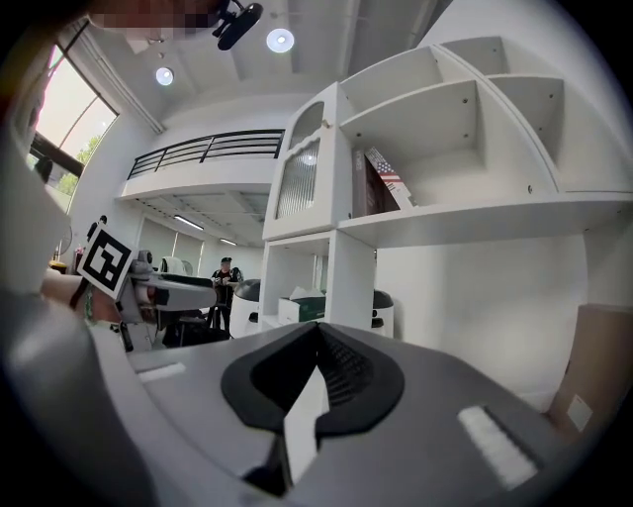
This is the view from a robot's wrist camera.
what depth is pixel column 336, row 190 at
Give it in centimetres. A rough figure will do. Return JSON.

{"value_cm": 32}

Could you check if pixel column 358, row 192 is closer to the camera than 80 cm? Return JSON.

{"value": true}

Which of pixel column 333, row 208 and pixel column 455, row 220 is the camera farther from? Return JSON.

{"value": "pixel column 333, row 208"}

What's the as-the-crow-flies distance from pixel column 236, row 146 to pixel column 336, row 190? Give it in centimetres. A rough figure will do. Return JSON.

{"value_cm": 317}

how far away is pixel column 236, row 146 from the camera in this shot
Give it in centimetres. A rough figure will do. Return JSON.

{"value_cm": 232}

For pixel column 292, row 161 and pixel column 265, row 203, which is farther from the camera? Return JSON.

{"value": "pixel column 265, row 203"}

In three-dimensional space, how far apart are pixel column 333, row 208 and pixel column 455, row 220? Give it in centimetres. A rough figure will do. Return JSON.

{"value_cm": 23}

